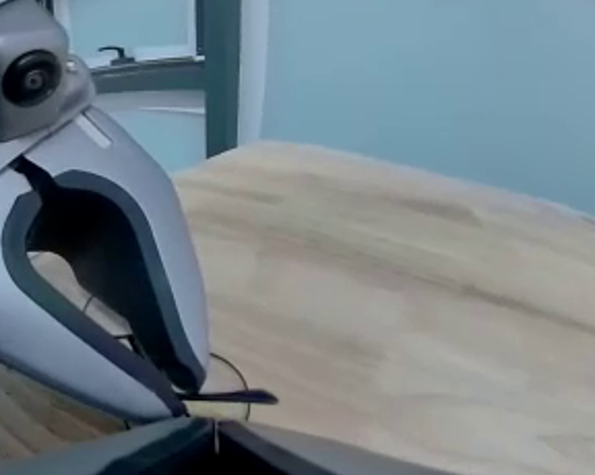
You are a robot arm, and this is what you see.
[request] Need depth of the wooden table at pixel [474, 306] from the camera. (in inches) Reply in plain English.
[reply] In this image, the depth of the wooden table at pixel [474, 306] is roughly 9.0 in.
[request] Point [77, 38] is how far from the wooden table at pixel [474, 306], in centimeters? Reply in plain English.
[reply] The distance of the wooden table at pixel [474, 306] from point [77, 38] is about 163.9 cm.
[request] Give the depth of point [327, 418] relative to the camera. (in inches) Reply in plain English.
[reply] The distance from the camera to point [327, 418] is 5.3 in.
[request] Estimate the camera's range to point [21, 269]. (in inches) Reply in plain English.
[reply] Point [21, 269] has a depth from the camera of 3.1 in.
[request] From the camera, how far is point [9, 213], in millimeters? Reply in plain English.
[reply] The distance from the camera to point [9, 213] is 78 mm.
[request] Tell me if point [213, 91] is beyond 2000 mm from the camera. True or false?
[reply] false
